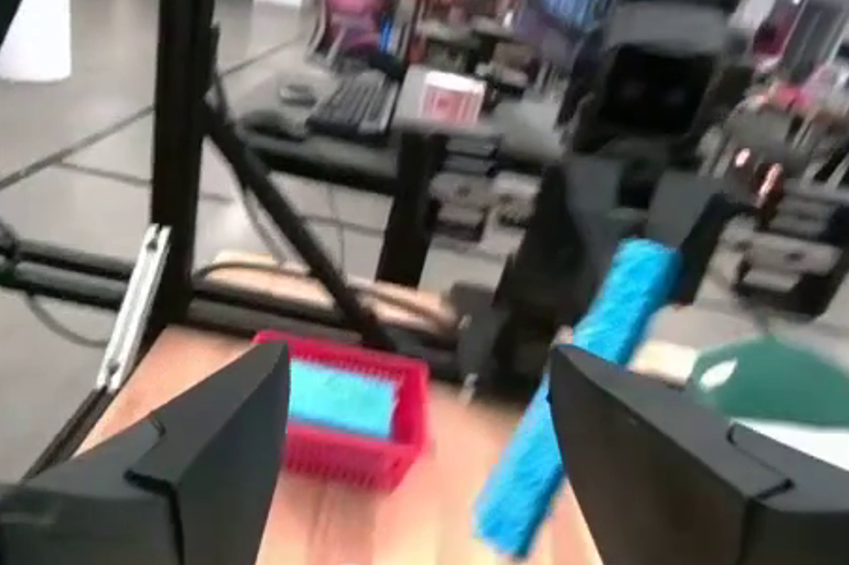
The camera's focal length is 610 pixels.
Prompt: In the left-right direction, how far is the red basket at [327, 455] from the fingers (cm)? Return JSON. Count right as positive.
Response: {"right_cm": -3.8}

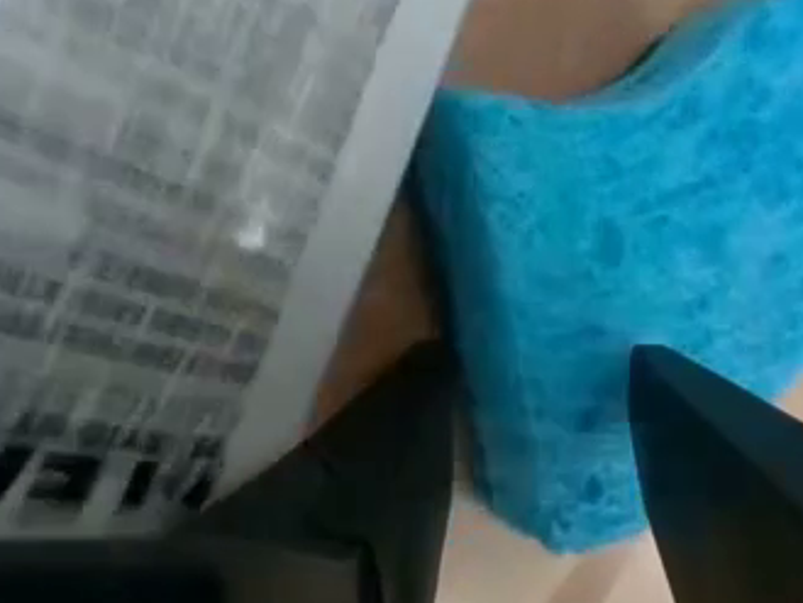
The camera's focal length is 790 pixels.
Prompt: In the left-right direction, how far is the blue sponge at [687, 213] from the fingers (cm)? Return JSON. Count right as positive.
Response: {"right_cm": 1.8}

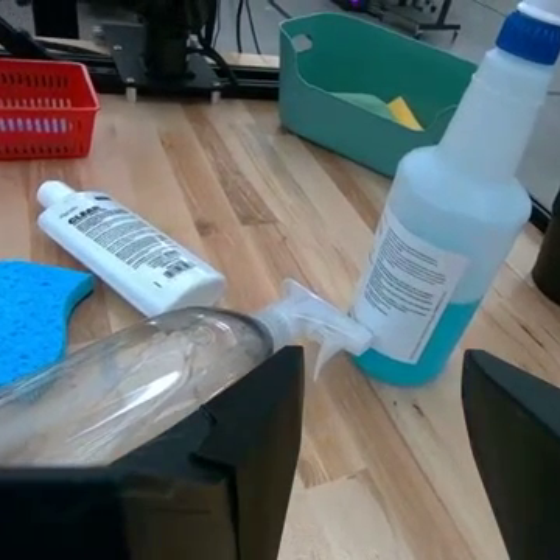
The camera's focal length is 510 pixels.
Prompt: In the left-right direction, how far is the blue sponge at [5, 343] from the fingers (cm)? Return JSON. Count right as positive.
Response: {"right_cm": -21.5}

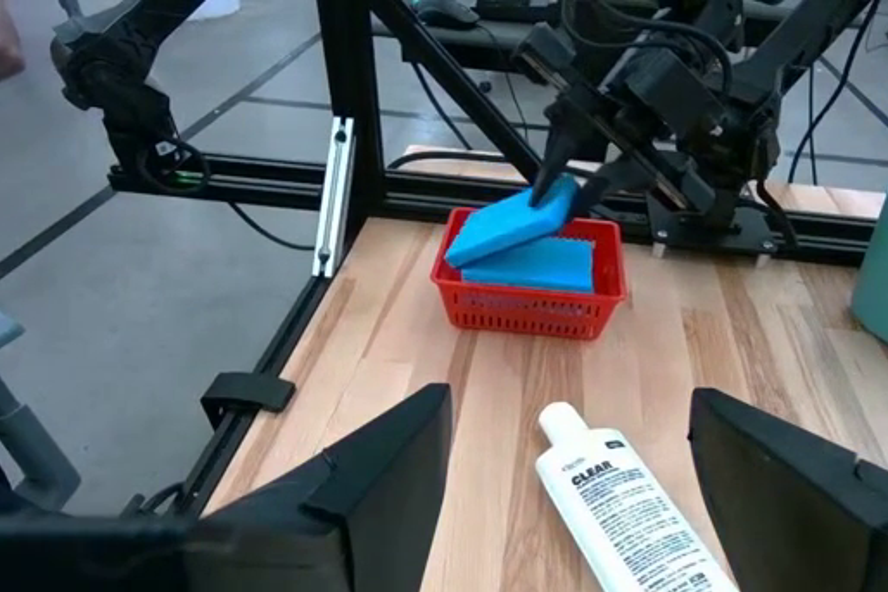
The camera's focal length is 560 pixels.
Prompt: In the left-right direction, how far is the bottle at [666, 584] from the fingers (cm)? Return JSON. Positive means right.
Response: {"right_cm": 6.6}

